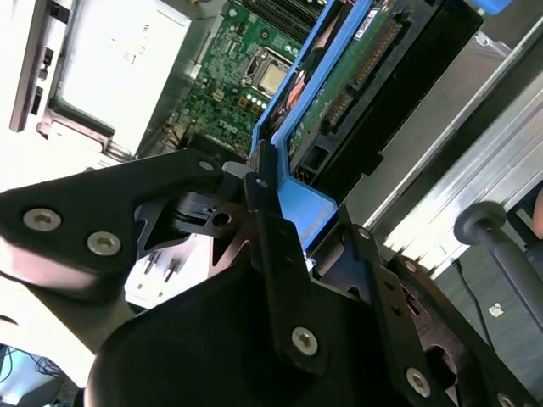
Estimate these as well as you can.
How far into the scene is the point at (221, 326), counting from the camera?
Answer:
69 mm
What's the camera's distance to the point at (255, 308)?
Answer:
76 mm
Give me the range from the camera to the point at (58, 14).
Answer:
249 mm
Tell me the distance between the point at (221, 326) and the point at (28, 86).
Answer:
301 mm
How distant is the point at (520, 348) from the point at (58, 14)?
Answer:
2660 mm
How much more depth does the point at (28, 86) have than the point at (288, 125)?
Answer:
106 mm
